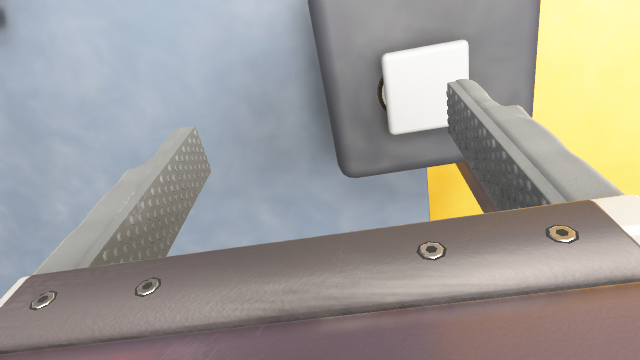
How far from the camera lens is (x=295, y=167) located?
449 millimetres

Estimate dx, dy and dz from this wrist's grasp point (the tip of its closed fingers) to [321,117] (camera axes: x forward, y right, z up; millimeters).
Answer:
(236, 1, 41)

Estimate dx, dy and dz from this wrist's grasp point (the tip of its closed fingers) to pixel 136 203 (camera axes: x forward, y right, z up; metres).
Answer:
(-0.055, -0.058, -0.030)

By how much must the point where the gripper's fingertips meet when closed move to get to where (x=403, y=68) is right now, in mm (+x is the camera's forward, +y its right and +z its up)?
(102, 58, 55)

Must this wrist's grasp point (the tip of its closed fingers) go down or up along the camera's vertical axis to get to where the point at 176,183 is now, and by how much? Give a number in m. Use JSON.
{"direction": "down", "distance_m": 0.024}

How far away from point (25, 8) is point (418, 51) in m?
0.356

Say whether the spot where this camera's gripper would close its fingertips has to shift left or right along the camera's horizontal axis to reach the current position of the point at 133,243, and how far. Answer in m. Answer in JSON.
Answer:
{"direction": "left", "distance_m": 0.057}

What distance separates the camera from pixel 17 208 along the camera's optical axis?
485mm

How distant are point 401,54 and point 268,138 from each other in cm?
19.1

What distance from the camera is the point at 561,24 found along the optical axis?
3.885ft

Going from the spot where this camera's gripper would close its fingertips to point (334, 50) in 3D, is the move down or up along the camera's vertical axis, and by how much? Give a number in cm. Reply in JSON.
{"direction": "up", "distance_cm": 7.0}

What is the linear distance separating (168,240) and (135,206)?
0.84 inches

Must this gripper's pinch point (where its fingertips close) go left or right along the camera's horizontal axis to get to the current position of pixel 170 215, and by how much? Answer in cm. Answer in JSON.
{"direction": "left", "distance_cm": 5.5}

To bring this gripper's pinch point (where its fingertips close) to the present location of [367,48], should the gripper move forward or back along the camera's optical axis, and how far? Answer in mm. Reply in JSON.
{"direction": "forward", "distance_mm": 108}

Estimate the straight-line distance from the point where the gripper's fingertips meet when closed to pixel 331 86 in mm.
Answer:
134

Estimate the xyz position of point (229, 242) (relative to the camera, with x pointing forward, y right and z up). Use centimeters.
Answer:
(50.3, -11.1, -7.7)

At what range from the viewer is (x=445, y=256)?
0.067 meters

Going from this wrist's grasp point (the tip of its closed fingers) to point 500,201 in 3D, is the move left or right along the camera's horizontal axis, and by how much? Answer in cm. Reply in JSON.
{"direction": "right", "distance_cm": 5.4}

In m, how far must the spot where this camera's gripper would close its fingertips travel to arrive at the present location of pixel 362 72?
0.133

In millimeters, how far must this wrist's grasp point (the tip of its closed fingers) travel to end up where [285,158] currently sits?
263
